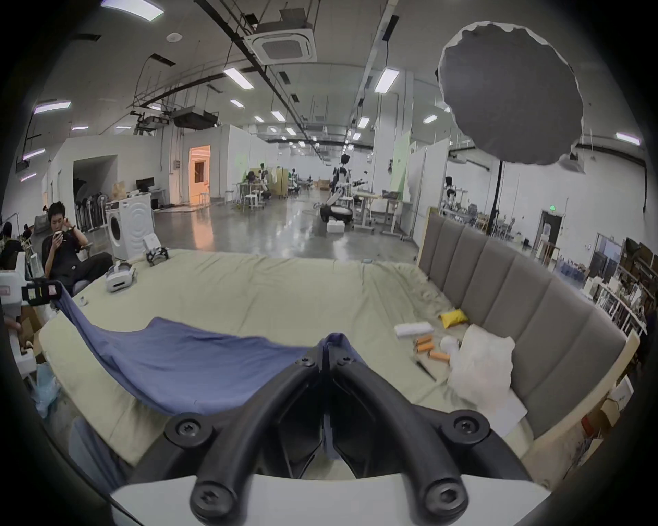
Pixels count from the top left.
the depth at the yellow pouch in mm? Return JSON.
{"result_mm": 638}
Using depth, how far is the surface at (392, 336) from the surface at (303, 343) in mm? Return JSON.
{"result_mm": 287}
